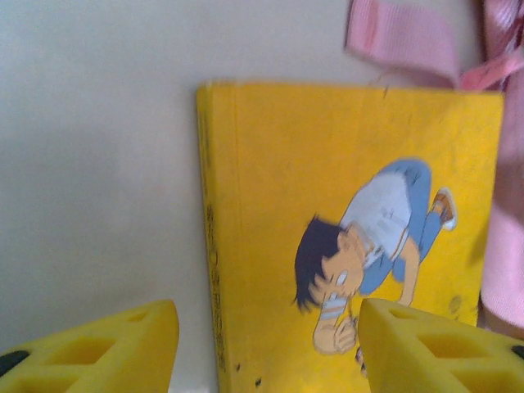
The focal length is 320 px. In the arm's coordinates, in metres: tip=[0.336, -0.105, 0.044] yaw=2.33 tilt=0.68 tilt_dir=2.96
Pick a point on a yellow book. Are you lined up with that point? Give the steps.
Yellow book: at (344, 245)
Where the gripper would land if lowered vertically: (240, 297)
Offset right in the image ≈ 0.043 m
Offset up in the image ≈ 0.014 m
Image right, in the arm's axes = (cos(yaw), sin(yaw)) = (cos(2.33), sin(2.33)) = (-0.688, 0.725)
Image up, in the arm's axes = (-sin(yaw), cos(yaw)) = (-0.725, -0.688)
Move = offset right * image right + offset up * image up = 0.043 * (-0.688, 0.725) + 0.014 * (-0.725, -0.688) = (-0.040, 0.022) m
Target = tip + move = (0.336, -0.105) + (-0.040, 0.022) = (0.296, -0.083) m
Length of the move = sqrt((-0.040)^2 + 0.022^2) = 0.046 m
Lined up (within 0.02 m)? 0.046 >= 0.02, so no
